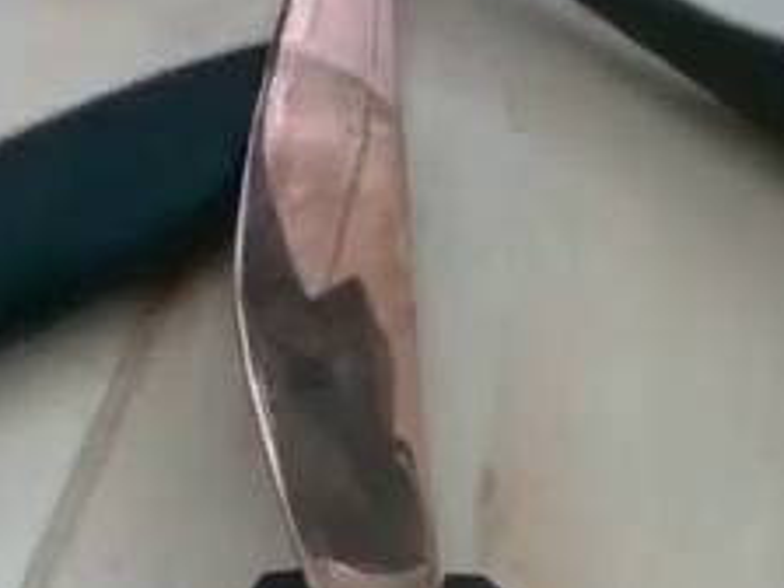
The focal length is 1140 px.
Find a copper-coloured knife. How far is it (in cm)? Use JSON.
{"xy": [323, 239], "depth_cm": 11.6}
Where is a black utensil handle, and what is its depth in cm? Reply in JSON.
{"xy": [89, 201], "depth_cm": 12.5}
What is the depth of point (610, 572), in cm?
12.0
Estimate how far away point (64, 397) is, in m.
0.121
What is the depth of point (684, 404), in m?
0.134
